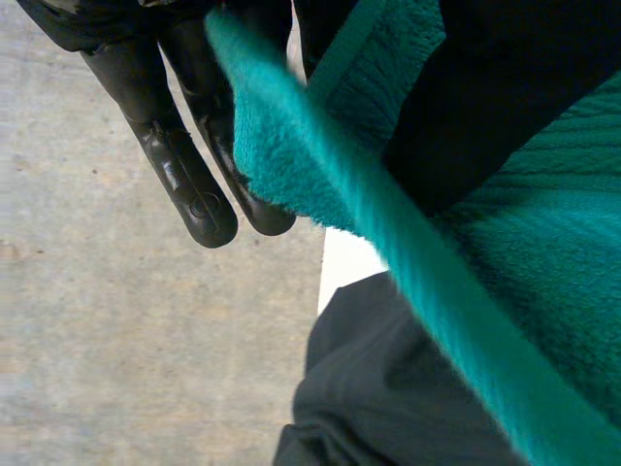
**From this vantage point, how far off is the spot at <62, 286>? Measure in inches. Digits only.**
19.4

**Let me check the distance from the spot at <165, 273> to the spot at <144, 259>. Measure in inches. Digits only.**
1.3

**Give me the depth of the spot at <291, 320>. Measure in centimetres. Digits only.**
56.5

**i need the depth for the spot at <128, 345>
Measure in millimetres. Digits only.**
516

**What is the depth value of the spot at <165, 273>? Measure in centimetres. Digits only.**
52.0

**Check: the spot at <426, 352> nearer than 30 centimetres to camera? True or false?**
True.

